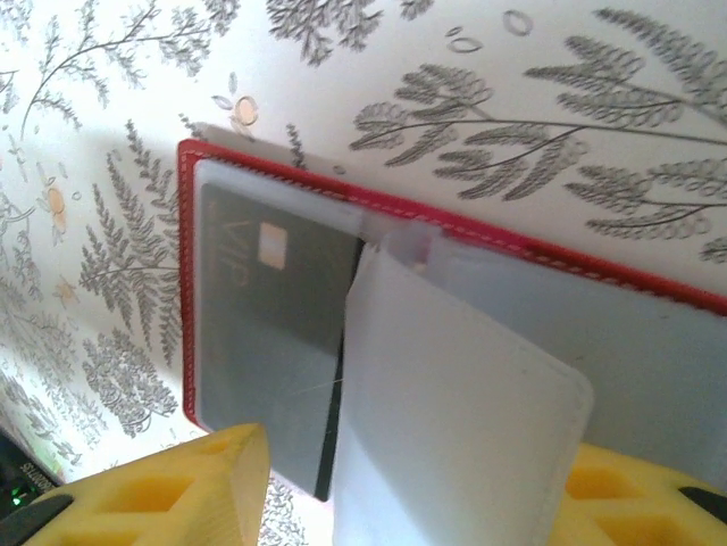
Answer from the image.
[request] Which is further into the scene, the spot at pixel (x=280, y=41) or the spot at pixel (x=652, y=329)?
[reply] The spot at pixel (x=280, y=41) is deeper.
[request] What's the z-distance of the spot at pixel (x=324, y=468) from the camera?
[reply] Its depth is about 128 mm.
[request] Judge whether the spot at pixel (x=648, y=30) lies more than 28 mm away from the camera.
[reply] yes
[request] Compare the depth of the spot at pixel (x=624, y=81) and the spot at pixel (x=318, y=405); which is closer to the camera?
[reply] That would be the spot at pixel (x=624, y=81).
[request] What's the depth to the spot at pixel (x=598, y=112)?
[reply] It's about 77 mm away.
